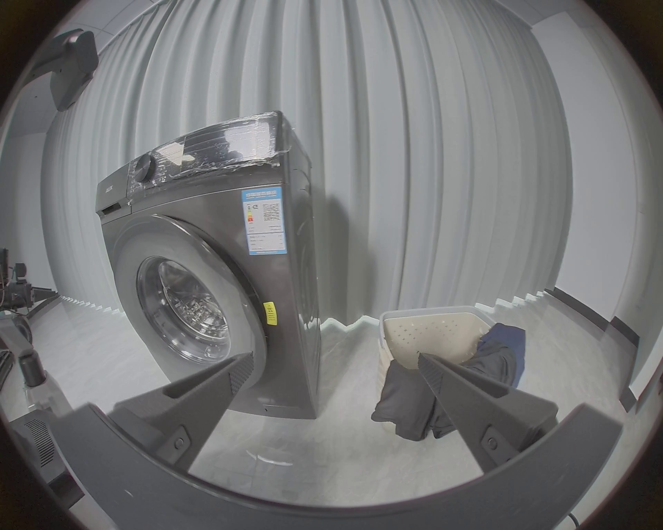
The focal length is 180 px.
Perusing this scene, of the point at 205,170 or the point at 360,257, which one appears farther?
the point at 360,257

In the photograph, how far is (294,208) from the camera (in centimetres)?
31.2

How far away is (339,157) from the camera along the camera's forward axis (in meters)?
0.723

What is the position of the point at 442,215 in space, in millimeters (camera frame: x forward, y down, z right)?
(853, -267, 594)

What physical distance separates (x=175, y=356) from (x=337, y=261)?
2.486ft

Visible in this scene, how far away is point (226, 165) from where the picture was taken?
0.236 meters

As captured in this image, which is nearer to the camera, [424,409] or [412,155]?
[424,409]

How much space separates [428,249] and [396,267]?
19.0 centimetres

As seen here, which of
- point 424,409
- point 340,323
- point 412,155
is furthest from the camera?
point 340,323

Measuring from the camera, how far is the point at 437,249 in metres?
0.919

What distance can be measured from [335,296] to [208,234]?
76.3cm

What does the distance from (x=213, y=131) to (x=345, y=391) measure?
2.837 feet

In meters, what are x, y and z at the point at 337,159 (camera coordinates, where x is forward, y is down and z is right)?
(0.730, -0.470, 0.025)

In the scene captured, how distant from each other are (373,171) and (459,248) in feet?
1.995

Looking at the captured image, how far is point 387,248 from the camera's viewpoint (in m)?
0.867

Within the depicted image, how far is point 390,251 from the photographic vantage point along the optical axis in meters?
0.863

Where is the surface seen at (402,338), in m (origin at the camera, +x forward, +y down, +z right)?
(0.578, 0.258, 0.247)

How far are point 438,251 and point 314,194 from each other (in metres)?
0.731

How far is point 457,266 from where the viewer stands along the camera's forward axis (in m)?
0.878

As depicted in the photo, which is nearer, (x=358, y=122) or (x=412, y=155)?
(x=358, y=122)

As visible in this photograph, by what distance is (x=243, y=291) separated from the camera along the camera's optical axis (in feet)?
0.925

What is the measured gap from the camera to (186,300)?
1.468 feet

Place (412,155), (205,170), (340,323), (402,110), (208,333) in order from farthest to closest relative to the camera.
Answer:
(340,323), (412,155), (402,110), (208,333), (205,170)
